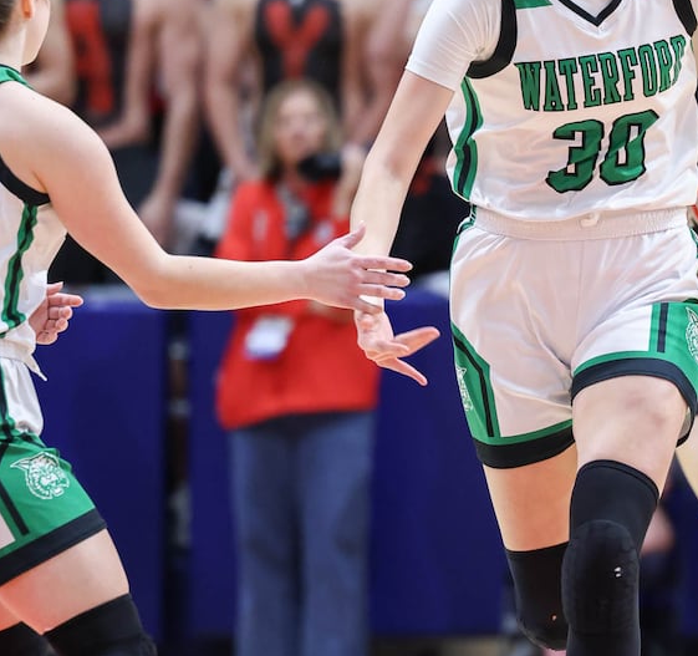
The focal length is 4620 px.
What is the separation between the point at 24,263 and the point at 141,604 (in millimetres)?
11628

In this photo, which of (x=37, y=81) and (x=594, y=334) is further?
(x=37, y=81)

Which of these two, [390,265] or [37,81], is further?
[37,81]

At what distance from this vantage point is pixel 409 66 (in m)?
9.50

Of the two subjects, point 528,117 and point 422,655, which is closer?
point 528,117

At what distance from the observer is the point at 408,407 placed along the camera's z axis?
20027 millimetres

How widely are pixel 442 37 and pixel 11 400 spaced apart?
1468mm

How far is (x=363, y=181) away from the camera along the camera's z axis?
376 inches

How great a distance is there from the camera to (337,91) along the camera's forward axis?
21.3 m

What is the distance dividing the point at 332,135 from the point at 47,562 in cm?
1130

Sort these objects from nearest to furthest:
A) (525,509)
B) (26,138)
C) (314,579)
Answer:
(26,138) < (525,509) < (314,579)

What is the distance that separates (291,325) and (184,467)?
1.43 meters

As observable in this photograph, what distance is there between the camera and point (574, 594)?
348 inches

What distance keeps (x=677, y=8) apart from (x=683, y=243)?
51cm

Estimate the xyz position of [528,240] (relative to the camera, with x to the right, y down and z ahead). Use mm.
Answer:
(376, -183, 9686)

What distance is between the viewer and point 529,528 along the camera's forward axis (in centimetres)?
1008

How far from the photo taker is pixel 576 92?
9.48 m

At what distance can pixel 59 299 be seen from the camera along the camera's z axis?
921 centimetres

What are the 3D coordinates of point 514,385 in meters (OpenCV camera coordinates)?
(0.35, 0.12, 9.72)

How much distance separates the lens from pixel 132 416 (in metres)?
20.1

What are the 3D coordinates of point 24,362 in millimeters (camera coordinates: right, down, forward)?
(-602, 65, 8570)

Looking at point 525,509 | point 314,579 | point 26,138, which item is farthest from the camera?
point 314,579

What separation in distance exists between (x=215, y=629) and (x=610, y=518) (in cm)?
1128
